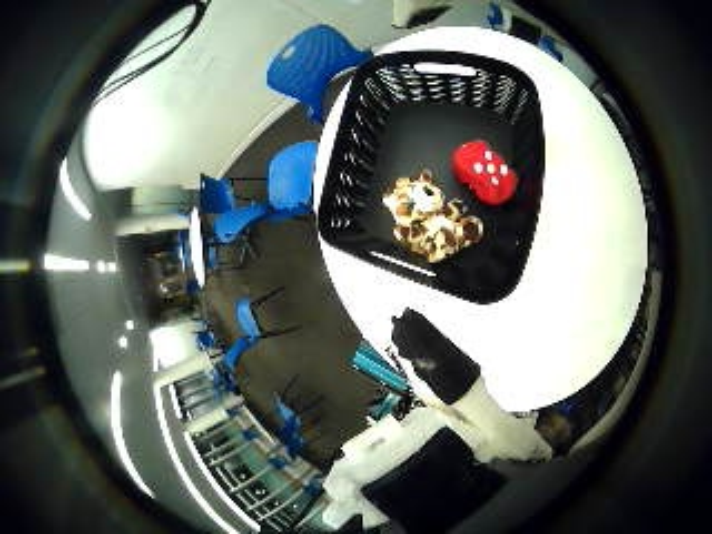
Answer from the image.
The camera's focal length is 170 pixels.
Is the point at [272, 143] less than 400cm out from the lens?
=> Yes
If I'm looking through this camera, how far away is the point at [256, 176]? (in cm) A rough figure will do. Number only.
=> 206
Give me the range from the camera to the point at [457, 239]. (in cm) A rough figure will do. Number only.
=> 22
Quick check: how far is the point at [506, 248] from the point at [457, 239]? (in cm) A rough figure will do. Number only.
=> 7
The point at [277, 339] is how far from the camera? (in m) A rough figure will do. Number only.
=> 2.22
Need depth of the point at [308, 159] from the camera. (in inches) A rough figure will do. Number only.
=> 34
